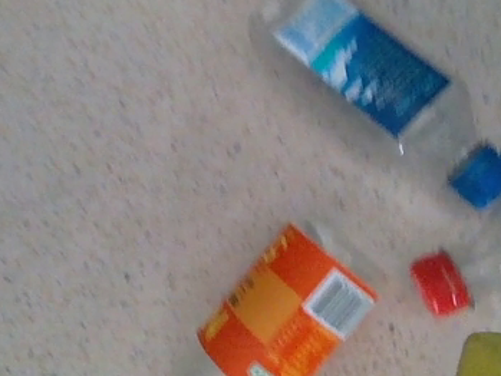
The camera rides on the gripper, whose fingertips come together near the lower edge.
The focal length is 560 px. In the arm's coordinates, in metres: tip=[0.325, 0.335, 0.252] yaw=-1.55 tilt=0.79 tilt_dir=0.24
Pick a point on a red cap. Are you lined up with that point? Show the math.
Red cap: at (437, 274)
Spot straight below the gripper: (282, 345)
Offset right in the picture ~ 0.075 m
Offset up in the picture ~ 0.031 m
Picture right, in the arm's axes = (cos(yaw), sin(yaw)) = (cos(-1.55), sin(-1.55)) = (0.021, -1.000)
Picture up, in the arm's axes = (-sin(yaw), cos(yaw)) = (1.000, 0.021)
Move = offset right * picture right + offset up * picture up = 0.075 * (0.021, -1.000) + 0.031 * (1.000, 0.021) = (0.033, -0.074) m
Target = tip + move = (0.325, 0.335) + (0.033, -0.074) = (0.358, 0.261) m
Length of the move = sqrt(0.033**2 + (-0.074)**2) = 0.081 m
Lined up (within 0.02 m)? 0.081 >= 0.02, so no
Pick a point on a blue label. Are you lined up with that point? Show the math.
Blue label: at (382, 78)
Spot straight below the gripper: (282, 345)
Offset right in the picture ~ 0.058 m
Offset up in the picture ~ 0.129 m
Picture right, in the arm's axes = (cos(yaw), sin(yaw)) = (cos(-1.55), sin(-1.55)) = (0.021, -1.000)
Picture up, in the arm's axes = (-sin(yaw), cos(yaw)) = (1.000, 0.021)
Move = offset right * picture right + offset up * picture up = 0.058 * (0.021, -1.000) + 0.129 * (1.000, 0.021) = (0.130, -0.055) m
Target = tip + move = (0.325, 0.335) + (0.130, -0.055) = (0.455, 0.280) m
Length of the move = sqrt(0.130**2 + (-0.055)**2) = 0.141 m
Lined up (within 0.02 m)? 0.141 >= 0.02, so no
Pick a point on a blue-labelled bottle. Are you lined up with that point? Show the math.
Blue-labelled bottle: at (417, 106)
Spot straight below the gripper: (282, 345)
Offset right in the picture ~ 0.072 m
Offset up in the picture ~ 0.113 m
Picture right, in the arm's axes = (cos(yaw), sin(yaw)) = (cos(-1.55), sin(-1.55)) = (0.021, -1.000)
Picture up, in the arm's axes = (-sin(yaw), cos(yaw)) = (1.000, 0.021)
Move = offset right * picture right + offset up * picture up = 0.072 * (0.021, -1.000) + 0.113 * (1.000, 0.021) = (0.115, -0.070) m
Target = tip + move = (0.325, 0.335) + (0.115, -0.070) = (0.440, 0.265) m
Length of the move = sqrt(0.115**2 + (-0.070)**2) = 0.135 m
Lined up (within 0.02 m)? 0.135 >= 0.02, so no
